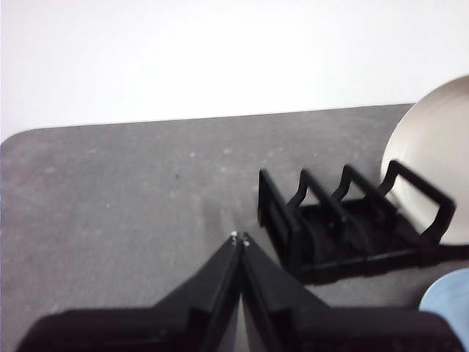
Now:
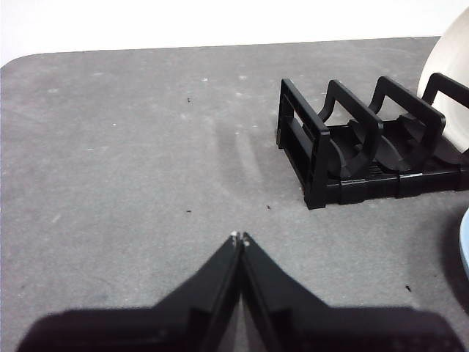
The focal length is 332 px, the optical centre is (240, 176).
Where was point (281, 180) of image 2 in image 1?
hidden
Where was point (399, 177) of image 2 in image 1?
[366, 258]
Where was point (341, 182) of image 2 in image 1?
[315, 266]
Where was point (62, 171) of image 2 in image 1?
[59, 258]
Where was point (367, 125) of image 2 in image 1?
[334, 215]
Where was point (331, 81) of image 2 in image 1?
[303, 170]
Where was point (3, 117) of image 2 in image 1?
[2, 200]
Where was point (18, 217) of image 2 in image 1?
[19, 309]
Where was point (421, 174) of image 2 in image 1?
[386, 255]
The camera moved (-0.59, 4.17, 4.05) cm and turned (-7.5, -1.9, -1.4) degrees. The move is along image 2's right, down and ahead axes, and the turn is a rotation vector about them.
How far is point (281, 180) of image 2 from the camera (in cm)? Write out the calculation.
Match in image 1: hidden, so can't triangulate
Depth ≈ 33.5 cm
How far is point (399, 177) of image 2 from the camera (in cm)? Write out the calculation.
Match in image 1: (366, 258)
Lens distortion: small
Corrected for the turn = (366, 258) rotated by (7.5, 1.9, 1.4) degrees = (374, 217)
Disparity in y = 217 - 177 = 40 px
Pixels from centre = 217 - 176 = 41 px
Depth = (focal length * move down - pixels from centre * move ahead) / disparity = (332 * 4.17 - 41 * 4.05) / 40 = (1384.44 - 166.05) / 40 = 1218.39 / 40 = 30.5 cm
